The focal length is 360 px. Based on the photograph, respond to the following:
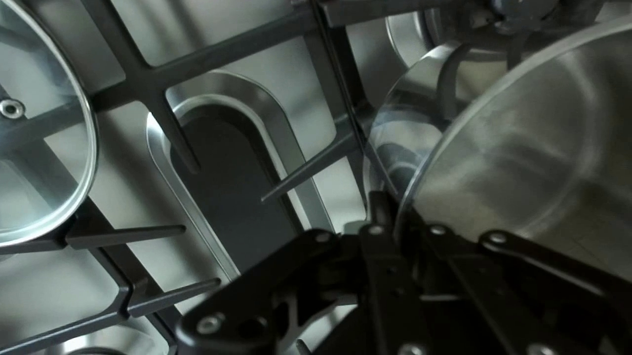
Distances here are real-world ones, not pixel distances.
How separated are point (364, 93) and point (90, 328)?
10.99 inches

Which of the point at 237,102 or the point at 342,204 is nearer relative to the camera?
the point at 237,102

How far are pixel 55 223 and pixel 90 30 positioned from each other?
11.9 cm

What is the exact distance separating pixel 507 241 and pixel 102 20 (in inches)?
8.45

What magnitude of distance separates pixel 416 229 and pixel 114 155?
10.50 inches

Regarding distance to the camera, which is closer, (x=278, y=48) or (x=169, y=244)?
(x=278, y=48)

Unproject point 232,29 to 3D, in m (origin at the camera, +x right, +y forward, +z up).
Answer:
(-0.059, 0.247, 0.103)

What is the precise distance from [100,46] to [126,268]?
0.172 m

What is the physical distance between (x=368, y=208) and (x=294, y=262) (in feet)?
0.171

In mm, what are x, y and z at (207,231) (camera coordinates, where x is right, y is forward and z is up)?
(-102, 333, -48)

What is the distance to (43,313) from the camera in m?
0.406

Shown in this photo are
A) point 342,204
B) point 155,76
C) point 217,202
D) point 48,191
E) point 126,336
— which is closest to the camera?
point 155,76

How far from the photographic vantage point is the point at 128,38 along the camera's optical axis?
19.6 cm

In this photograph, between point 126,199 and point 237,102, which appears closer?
point 237,102

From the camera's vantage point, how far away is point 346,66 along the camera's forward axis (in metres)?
0.230

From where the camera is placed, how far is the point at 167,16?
0.241 metres

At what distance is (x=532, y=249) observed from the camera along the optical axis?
0.116 metres

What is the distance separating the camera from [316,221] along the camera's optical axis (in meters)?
0.332

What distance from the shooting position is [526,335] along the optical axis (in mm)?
73

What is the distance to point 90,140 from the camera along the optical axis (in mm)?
202

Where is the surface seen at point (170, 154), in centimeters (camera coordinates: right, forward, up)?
(-11.0, 27.0, 1.9)

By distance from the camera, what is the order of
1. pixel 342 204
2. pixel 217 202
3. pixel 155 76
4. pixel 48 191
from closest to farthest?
pixel 155 76 < pixel 48 191 < pixel 217 202 < pixel 342 204

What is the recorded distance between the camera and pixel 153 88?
0.676 ft
